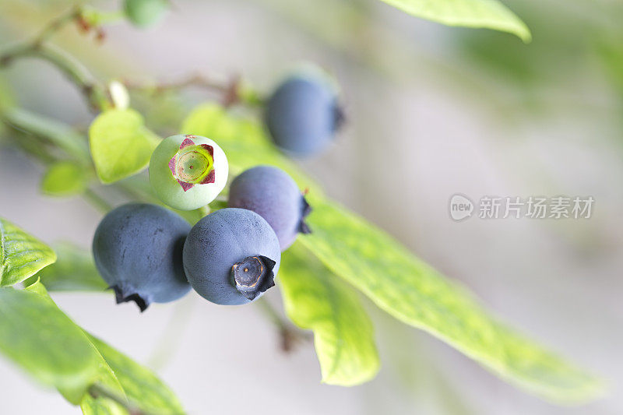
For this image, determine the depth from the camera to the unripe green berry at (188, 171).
13.0 cm
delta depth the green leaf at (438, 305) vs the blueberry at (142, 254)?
2.3 cm
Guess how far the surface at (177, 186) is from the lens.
13.1 cm
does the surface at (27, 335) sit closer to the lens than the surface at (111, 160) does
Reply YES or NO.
YES
